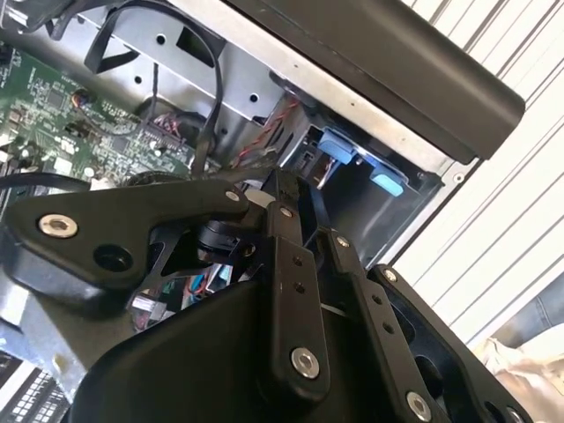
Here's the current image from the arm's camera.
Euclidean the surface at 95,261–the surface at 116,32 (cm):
17.6
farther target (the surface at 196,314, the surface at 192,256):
surface at 192,256
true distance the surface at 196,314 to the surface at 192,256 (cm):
3.4
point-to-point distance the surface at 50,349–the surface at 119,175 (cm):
27.5
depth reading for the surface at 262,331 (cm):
7.2
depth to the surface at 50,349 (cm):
6.3
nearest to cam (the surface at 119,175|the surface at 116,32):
surface at 116,32
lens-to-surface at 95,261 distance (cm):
6.7
